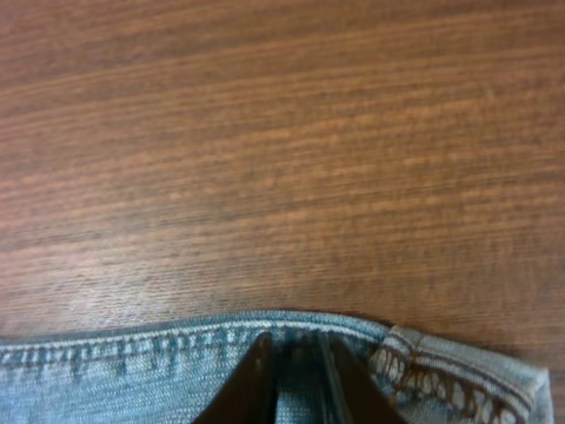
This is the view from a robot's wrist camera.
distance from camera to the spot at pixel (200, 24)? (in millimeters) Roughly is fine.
139 mm

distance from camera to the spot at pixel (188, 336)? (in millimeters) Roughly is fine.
111 mm

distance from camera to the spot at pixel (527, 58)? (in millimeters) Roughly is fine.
105 mm

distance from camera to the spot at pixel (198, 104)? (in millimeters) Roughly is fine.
131 mm

